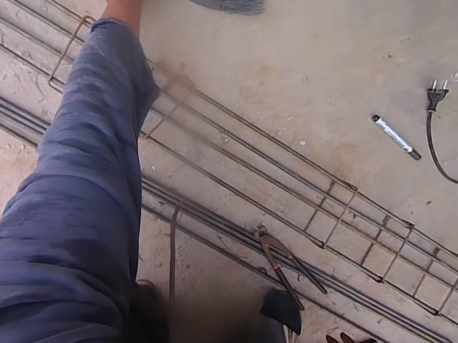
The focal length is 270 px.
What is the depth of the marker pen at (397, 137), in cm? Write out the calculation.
Opposite edges: (373, 115), (419, 160)
True span across the view ~ 14.0 cm
Span in the image = sqrt((419 - 373)**2 + (160 - 115)**2) = 64 px
Distance = focal length * true span / span in the image = 270 * 14.0 / 64 = 59.1 cm
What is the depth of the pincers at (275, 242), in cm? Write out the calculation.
Opposite edges: (254, 235), (304, 309)
True span across the view ~ 19.8 cm
Span in the image = sqrt((304 - 254)**2 + (309 - 235)**2) = 89 px
Distance = focal length * true span / span in the image = 270 * 19.8 / 89 = 60.1 cm
